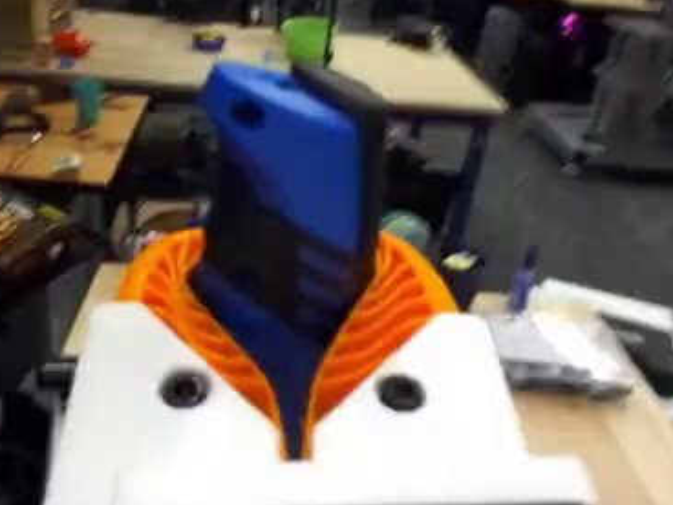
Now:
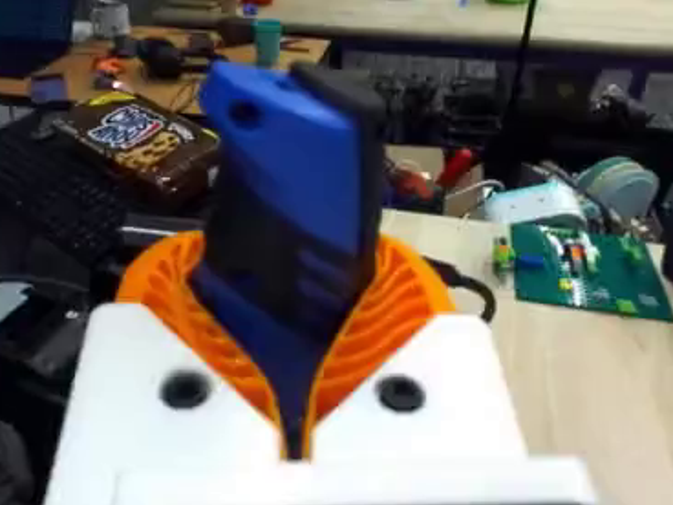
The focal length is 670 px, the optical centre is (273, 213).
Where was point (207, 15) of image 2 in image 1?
[21, 68]
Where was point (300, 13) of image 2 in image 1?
[116, 66]
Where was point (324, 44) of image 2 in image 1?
[143, 101]
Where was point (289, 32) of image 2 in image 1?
[108, 87]
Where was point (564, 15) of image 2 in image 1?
[352, 73]
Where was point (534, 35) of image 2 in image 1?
hidden
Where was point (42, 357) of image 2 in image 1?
out of view
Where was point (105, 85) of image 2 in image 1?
out of view
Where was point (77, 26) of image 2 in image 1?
out of view
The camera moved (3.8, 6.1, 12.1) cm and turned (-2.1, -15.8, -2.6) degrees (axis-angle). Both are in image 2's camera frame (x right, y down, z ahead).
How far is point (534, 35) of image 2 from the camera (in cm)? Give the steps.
In image 1: hidden, so can't triangulate
Estimated depth ≈ 200.3 cm
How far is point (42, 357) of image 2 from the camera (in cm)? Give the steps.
In image 1: out of view, so can't triangulate
Estimated depth ≈ 37.0 cm
